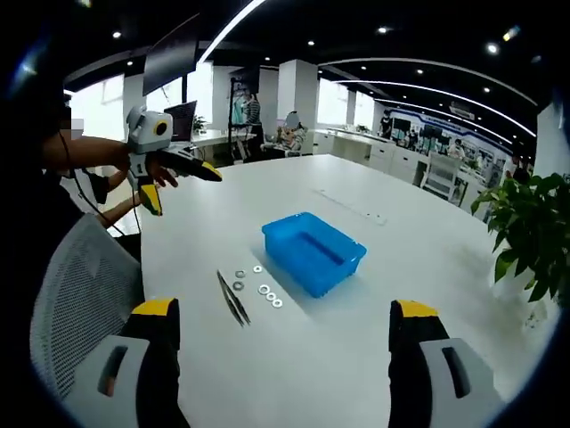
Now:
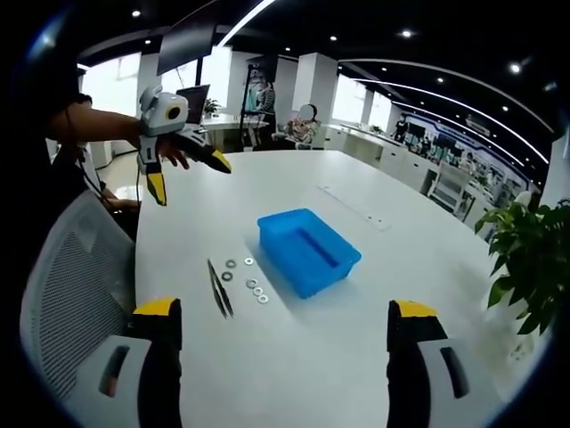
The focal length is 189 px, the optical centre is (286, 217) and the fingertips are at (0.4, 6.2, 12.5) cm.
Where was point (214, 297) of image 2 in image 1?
[228, 307]
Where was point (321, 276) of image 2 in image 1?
[330, 275]
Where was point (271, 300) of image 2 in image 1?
[285, 303]
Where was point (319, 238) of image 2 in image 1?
[322, 239]
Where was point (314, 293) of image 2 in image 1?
[326, 292]
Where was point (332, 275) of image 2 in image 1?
[340, 272]
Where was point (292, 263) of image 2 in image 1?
[301, 265]
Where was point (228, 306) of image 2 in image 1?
[244, 314]
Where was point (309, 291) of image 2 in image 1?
[321, 290]
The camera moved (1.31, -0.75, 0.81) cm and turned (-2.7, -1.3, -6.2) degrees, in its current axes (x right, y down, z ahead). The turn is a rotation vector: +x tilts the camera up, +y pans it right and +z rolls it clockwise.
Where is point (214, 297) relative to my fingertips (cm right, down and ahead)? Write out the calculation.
Match in image 1: (228, 307)
Lens distortion: too large to triangulate
Estimated depth ≈ 25.5 cm
Right of the camera ≈ -11.0 cm
Down from the camera ≈ 12.1 cm
From the fingertips = (right, down, depth) - fingertips = (-11.0, 12.1, 25.5) - (0.4, 6.2, 12.5) = (-11.4, 5.9, 13.0) cm
Would closing now pinch that exact spot? no
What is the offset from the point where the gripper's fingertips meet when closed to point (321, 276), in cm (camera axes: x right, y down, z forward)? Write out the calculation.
Match in image 1: (330, 275)
Lens distortion: small
With the camera's turn undone = (330, 275) rotated by (2.7, 1.3, 6.2) degrees = (328, 270)
Shift in x = 328 - 321 = 7 px, too small to triangulate
Estimated depth ≈ 25.4 cm
Right of the camera ≈ 5.1 cm
Down from the camera ≈ 8.3 cm
From the fingertips = (right, down, depth) - fingertips = (5.1, 8.3, 25.4) - (0.4, 6.2, 12.5) = (4.7, 2.1, 12.9) cm
Would closing now pinch that exact spot? no
